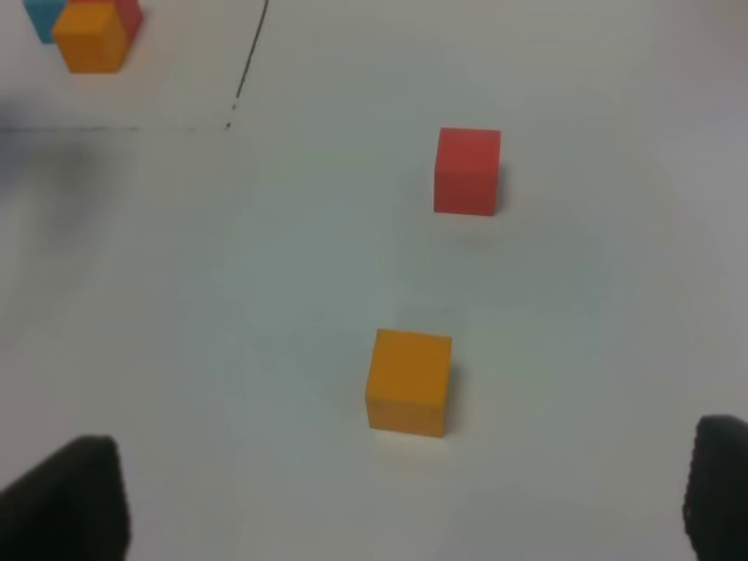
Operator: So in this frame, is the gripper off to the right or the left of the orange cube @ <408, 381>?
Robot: left
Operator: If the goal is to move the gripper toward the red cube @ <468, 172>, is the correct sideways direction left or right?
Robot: right
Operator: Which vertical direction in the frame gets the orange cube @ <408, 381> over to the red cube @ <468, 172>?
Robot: up
